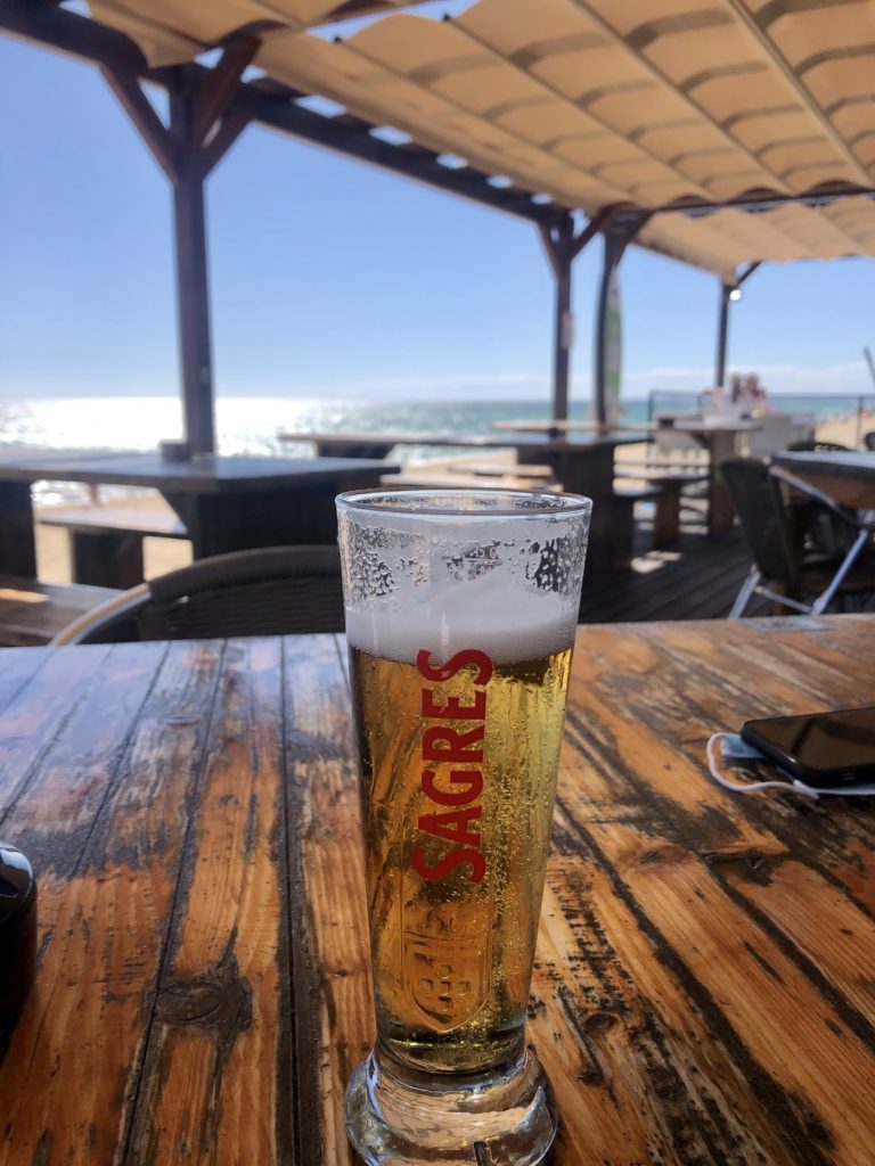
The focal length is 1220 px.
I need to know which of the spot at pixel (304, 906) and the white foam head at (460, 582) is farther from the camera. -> The spot at pixel (304, 906)
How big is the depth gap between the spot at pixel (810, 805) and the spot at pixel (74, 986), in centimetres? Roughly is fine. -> 10 cm
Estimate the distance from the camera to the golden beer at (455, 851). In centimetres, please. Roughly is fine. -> 37 cm
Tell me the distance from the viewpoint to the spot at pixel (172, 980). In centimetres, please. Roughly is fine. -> 42 cm
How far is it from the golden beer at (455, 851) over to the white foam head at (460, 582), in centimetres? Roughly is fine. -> 8 cm
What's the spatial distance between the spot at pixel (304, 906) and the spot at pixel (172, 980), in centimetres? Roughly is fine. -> 6 cm
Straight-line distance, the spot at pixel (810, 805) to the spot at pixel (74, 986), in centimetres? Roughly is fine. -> 31 cm
